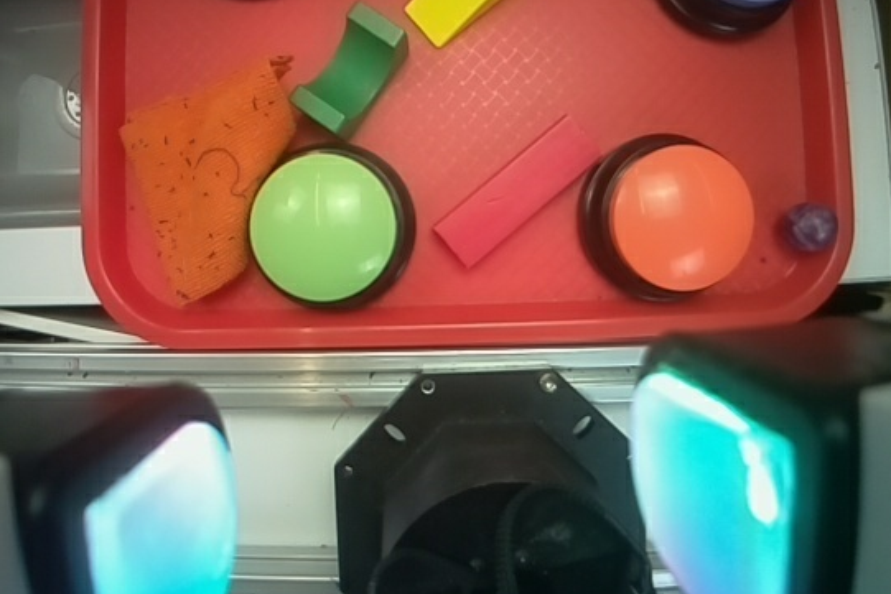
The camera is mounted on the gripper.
check: width of the red block at (517, 193) < 0.011 m?
Answer:
no
check: width of the small purple ball < 0.04 m?
Answer:
yes
What is the depth value of the green button at (325, 227)?
Answer:
The estimated depth of the green button at (325, 227) from the camera is 0.26 m.
Measure the straight-line distance from the small purple ball at (807, 227) to the red tray at (797, 69).
Answer:
The Euclidean distance from the small purple ball to the red tray measures 0.09 m.
If you measured the red block at (517, 193) with a tape, what would you get along its longest side?
Answer:
The longest side of the red block at (517, 193) is approximately 0.09 m.
Could you estimate how far the orange cloth is from the camera?
Answer:
The picture puts the orange cloth at a depth of 0.26 m.
